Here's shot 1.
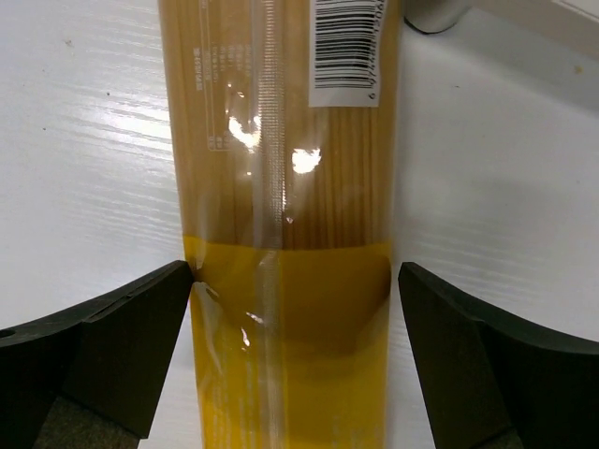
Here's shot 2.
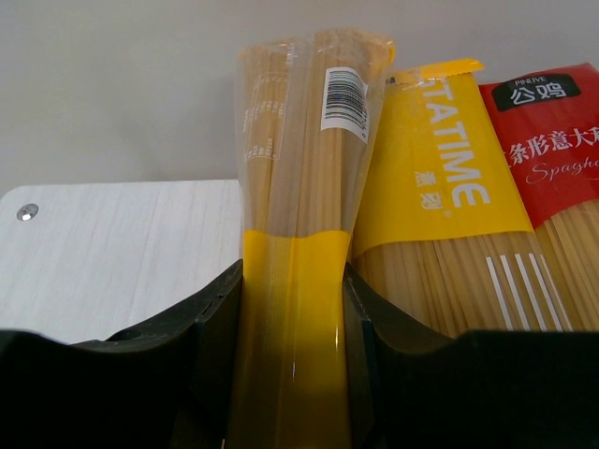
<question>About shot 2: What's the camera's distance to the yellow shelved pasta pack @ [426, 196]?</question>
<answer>170mm</answer>
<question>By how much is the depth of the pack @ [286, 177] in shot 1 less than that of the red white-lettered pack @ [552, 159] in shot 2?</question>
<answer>50mm</answer>
